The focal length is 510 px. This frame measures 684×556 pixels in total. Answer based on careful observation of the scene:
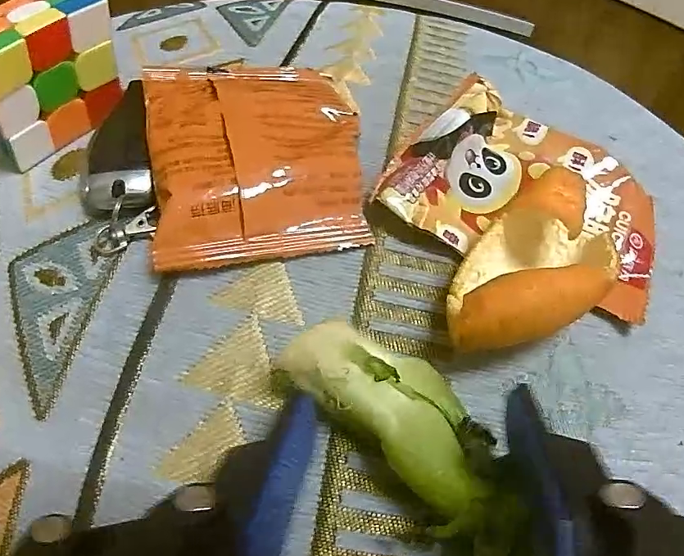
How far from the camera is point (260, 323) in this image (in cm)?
14.5

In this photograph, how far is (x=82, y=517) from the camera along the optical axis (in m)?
0.10

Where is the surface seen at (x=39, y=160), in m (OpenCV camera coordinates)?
(-0.126, -0.047, 0.177)

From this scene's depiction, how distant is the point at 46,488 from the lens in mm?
108

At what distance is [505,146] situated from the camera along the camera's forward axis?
197mm

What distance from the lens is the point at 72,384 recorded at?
4.99 inches

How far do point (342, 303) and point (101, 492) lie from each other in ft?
0.29

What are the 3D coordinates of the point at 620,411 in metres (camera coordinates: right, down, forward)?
(0.086, 0.042, 0.136)

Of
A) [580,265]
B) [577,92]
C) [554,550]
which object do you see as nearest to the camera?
[554,550]

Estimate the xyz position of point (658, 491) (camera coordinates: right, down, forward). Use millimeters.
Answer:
(92, 65, 119)

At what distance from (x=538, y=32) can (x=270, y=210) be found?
0.26 metres

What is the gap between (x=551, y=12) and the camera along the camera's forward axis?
0.925ft

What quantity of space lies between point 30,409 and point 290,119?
0.13 meters

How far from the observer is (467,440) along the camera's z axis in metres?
0.11

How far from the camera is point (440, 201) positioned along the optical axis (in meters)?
0.17

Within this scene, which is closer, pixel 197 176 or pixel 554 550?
pixel 554 550

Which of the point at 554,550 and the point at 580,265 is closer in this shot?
the point at 554,550

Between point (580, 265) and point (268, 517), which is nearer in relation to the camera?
point (268, 517)

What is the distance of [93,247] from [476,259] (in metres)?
0.12

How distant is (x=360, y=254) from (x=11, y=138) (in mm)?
144

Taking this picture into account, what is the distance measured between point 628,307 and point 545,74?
0.17 meters

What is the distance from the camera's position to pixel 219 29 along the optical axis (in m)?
0.25

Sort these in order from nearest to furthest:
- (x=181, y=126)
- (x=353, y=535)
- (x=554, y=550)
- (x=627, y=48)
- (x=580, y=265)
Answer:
(x=554, y=550) → (x=353, y=535) → (x=580, y=265) → (x=181, y=126) → (x=627, y=48)
